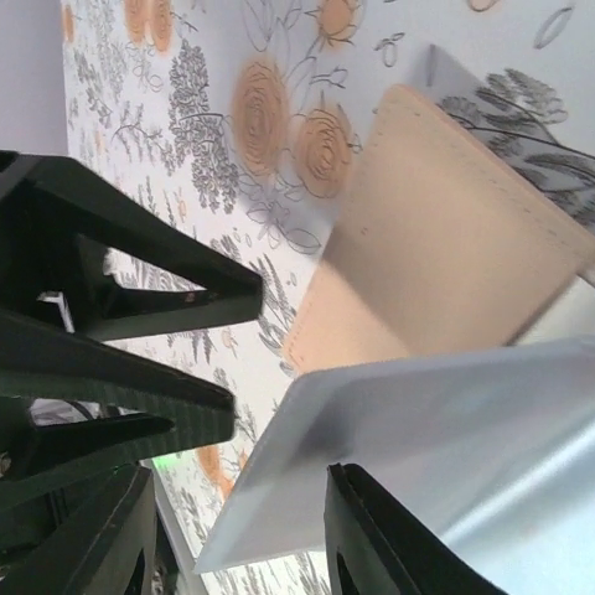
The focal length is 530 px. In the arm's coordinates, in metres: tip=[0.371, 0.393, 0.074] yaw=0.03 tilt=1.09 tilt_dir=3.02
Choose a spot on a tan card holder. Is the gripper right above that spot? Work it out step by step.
Tan card holder: at (455, 254)
Where the gripper would land: (257, 488)
Gap right in the picture ≈ -0.014 m, after correcting for the viewing angle (in raw pixels, the point is right of the landing spot)
Gap up in the picture ≈ 0.033 m
Picture right, in the arm's axes = (cos(yaw), sin(yaw)) = (cos(0.03), sin(0.03)) = (1.000, 0.030)
Picture up, in the arm's axes = (-sin(yaw), cos(yaw)) = (-0.030, 1.000)
Move = gap right × picture right + gap up × picture up = -0.014 × (1.000, 0.030) + 0.033 × (-0.030, 1.000) = (-0.015, 0.033) m
New position = tip + move = (0.371, 0.393) + (-0.015, 0.033) = (0.356, 0.426) m
Distance to move = √((-0.015)² + 0.033²) = 0.036 m
Lined up (within 0.02 m)? 0.036 ≥ 0.02, so no
